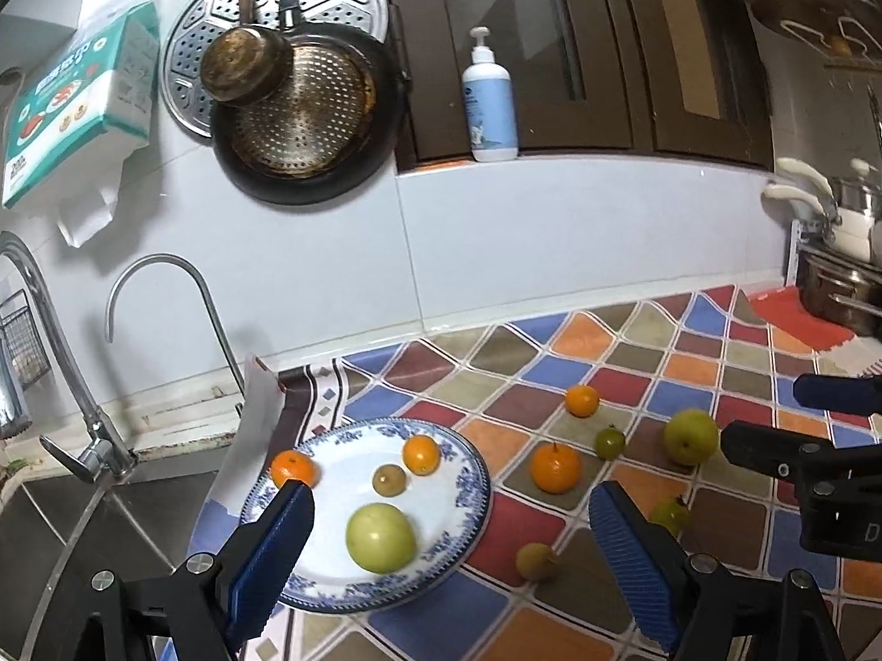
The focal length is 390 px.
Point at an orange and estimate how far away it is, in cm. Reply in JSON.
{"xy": [422, 456], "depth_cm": 32.2}
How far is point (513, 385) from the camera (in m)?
0.441
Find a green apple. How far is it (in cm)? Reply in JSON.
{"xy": [380, 539], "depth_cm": 23.3}
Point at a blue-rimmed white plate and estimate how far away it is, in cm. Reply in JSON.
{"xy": [447, 504], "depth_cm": 29.4}
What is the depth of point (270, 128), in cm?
31.4
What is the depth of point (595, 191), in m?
0.446
